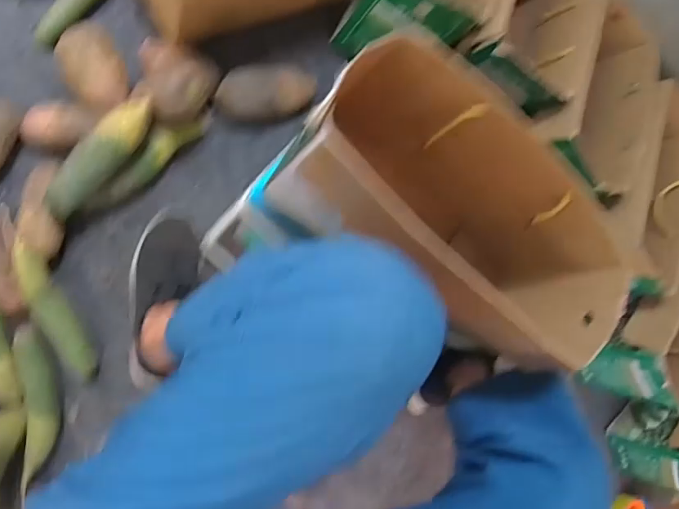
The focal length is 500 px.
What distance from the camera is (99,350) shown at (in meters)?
0.645

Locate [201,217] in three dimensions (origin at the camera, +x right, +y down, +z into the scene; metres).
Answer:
(-0.196, -0.056, 0.707)

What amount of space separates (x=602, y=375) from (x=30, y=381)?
95.6cm

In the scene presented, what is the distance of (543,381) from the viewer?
0.567 m

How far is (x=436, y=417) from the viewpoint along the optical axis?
0.796 m

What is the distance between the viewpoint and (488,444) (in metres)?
0.455

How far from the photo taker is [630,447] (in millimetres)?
884

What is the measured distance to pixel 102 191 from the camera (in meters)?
0.607

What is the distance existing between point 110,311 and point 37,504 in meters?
0.361

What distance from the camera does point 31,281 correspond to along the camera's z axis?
57.1 centimetres

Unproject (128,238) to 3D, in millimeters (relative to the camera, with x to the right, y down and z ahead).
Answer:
(-298, -28, 673)

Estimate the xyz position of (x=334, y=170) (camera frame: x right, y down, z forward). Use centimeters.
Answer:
(-0.4, -7.0, 41.1)

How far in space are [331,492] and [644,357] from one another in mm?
566

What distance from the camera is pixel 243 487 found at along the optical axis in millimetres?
291

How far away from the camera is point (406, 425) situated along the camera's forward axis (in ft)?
2.524
